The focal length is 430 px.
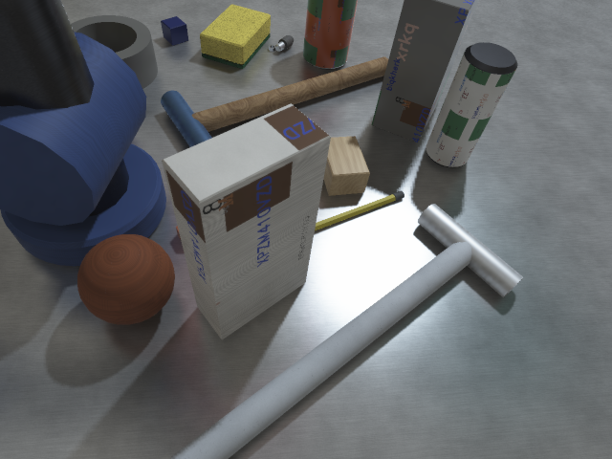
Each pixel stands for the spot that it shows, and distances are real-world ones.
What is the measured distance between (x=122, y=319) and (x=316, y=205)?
0.171 meters

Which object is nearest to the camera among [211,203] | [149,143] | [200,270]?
[211,203]

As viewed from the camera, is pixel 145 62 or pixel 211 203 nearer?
pixel 211 203

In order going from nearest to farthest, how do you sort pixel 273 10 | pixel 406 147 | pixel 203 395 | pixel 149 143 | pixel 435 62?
pixel 203 395 → pixel 435 62 → pixel 149 143 → pixel 406 147 → pixel 273 10

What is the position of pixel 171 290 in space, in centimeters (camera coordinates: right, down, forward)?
(-10.9, 4.9, 34.9)

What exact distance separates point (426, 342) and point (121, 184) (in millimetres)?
311

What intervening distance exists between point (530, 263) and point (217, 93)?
42.6 cm

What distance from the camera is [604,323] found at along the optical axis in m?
0.405

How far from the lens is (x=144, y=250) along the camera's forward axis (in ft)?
1.084

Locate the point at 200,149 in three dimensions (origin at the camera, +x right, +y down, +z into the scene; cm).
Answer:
(-6.0, -4.5, 24.4)

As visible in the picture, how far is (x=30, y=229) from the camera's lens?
37.1 cm

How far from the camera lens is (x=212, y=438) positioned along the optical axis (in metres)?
0.293

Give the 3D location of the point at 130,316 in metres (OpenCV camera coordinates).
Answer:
(-0.133, 0.066, 0.325)

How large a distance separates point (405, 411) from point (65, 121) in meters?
0.334

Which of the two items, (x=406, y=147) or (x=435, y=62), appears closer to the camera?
(x=435, y=62)

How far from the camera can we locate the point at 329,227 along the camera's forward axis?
17.55 inches

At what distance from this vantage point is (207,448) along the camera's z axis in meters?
0.289

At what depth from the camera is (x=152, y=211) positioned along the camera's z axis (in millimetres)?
403

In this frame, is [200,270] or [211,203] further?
[200,270]

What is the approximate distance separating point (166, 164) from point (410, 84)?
34.5 centimetres

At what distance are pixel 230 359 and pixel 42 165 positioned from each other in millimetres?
202

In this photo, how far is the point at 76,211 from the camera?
34.0 cm

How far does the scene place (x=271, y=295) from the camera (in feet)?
1.208
